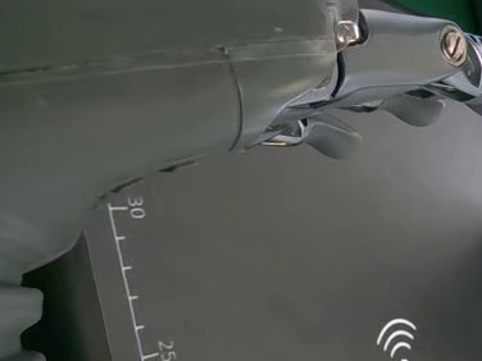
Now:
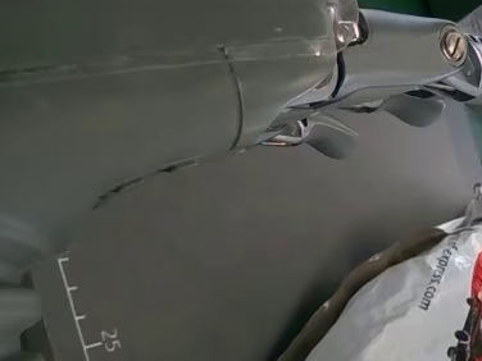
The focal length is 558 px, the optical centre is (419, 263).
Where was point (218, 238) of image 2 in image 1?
[270, 247]
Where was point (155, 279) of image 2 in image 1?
[211, 289]
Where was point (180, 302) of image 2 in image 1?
[232, 313]
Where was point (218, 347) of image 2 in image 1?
[266, 359]
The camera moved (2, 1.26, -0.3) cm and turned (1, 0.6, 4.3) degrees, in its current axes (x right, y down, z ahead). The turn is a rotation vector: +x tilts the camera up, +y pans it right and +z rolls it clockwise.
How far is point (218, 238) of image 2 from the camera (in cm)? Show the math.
Match in image 1: (270, 247)
Lens distortion: small
With the camera's turn undone = (270, 247) rotated by (-1, -0.6, -4.3) degrees = (263, 268)
Shift in x = 263 - 218 = 45 px
Pixels from centre = 263 - 419 = -156 px
Depth = (focal length * move right - pixels from centre * move ahead) / shift = (558 * 2 - (-156) * (-0.3)) / 45 = (1116 - 46.8) / 45 = 1069.2 / 45 = 23.8 cm
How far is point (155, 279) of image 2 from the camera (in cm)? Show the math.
Match in image 1: (211, 289)
Lens distortion: small
With the camera's turn undone = (211, 289) rotated by (-1, -0.6, -4.3) degrees = (207, 315)
Shift in x = 207 - 155 = 52 px
Pixels from centre = 207 - 419 = -212 px
Depth = (focal length * move right - pixels from centre * move ahead) / shift = (558 * 2 - (-212) * (-0.3)) / 52 = (1116 - 63.6) / 52 = 1052.4 / 52 = 20.2 cm
